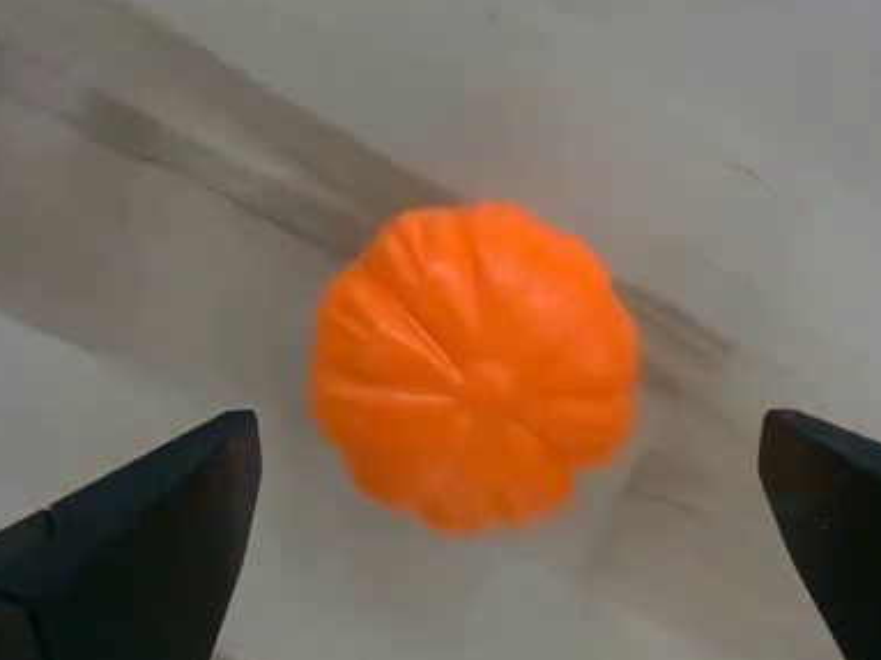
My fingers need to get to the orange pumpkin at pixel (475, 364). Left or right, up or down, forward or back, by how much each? left 0.4 in, up 0.5 in and back 0.1 in
